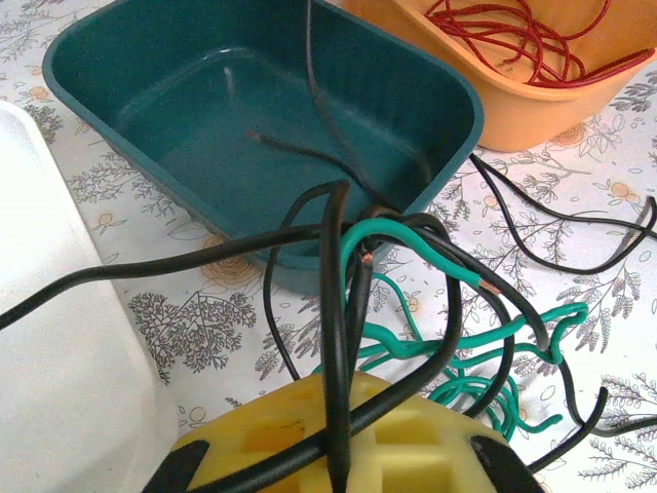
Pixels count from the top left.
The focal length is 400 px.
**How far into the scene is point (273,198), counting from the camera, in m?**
Point (273,198) sits about 0.261 metres away.

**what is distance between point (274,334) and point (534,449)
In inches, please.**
Close to 5.6 inches.

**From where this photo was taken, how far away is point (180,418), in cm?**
20.0 centimetres.

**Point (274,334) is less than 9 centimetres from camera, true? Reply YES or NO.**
NO

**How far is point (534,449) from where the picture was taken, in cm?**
It's about 19.5 centimetres away.

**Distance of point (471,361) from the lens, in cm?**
Roughly 21.0 centimetres.

